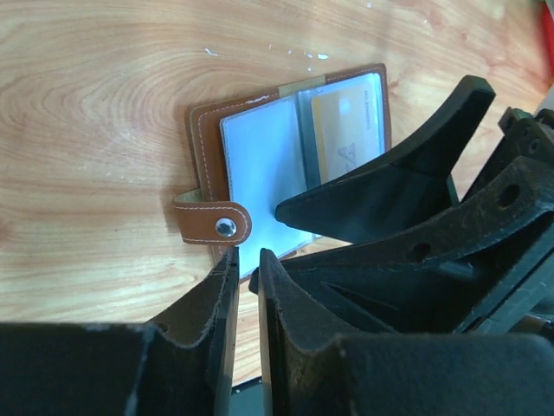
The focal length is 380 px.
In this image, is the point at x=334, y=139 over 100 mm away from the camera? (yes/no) yes
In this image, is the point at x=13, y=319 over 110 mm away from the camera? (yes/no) yes
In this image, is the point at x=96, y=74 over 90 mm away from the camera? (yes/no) yes
